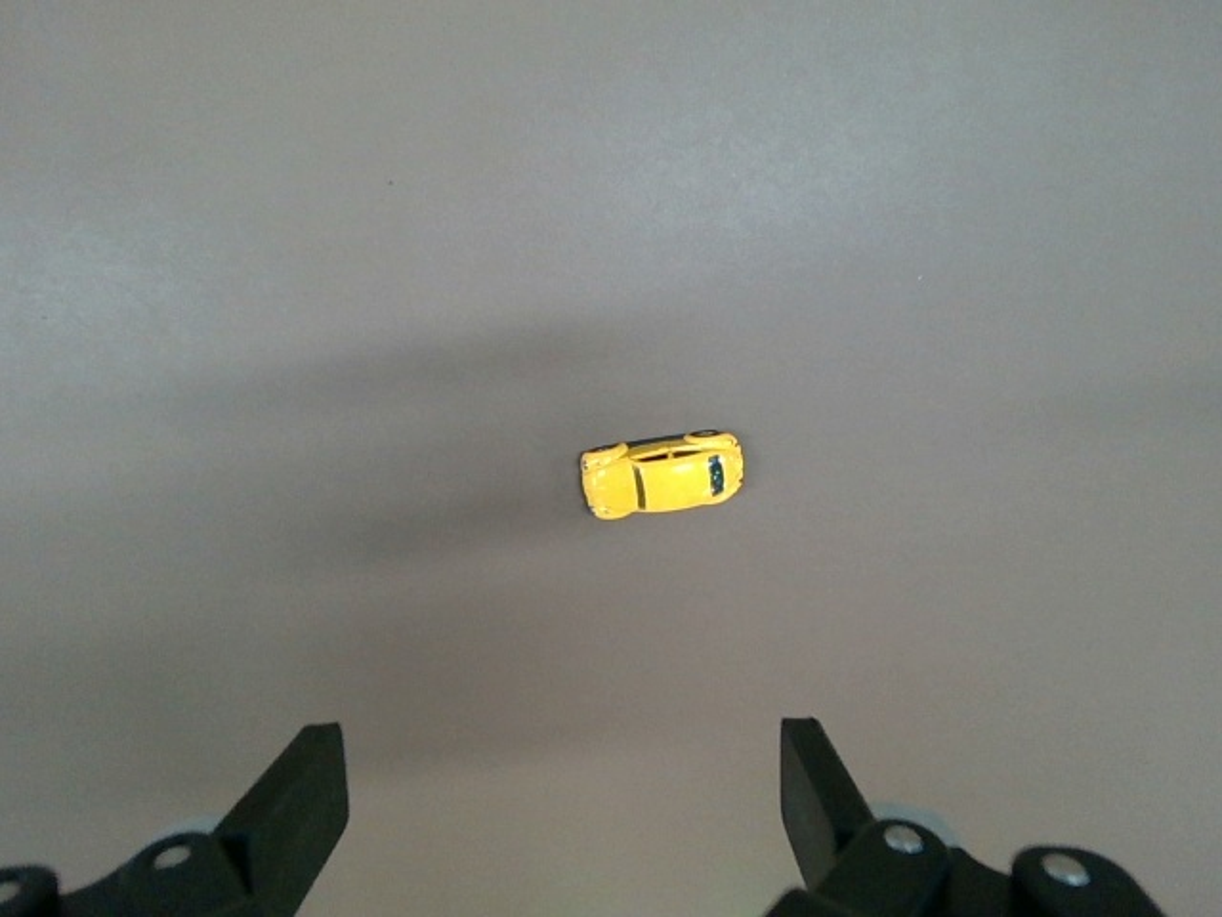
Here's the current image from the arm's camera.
Figure out the length of the yellow beetle car.
1. 10.7 centimetres
2. 39.2 centimetres
3. 20.5 centimetres
4. 74.9 centimetres
1
What does the yellow beetle car measure across?
1. 21.5 centimetres
2. 10.1 centimetres
3. 4.8 centimetres
3
